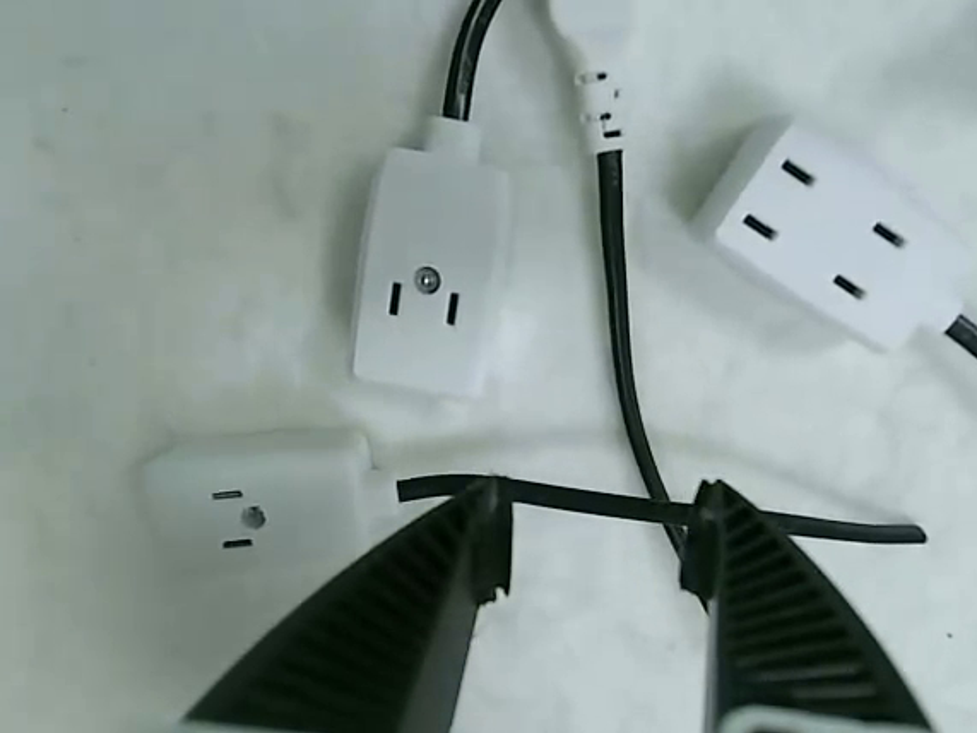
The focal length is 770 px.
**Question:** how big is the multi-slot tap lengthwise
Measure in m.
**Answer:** 0.057

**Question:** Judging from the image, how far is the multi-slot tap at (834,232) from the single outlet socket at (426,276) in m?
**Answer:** 0.081

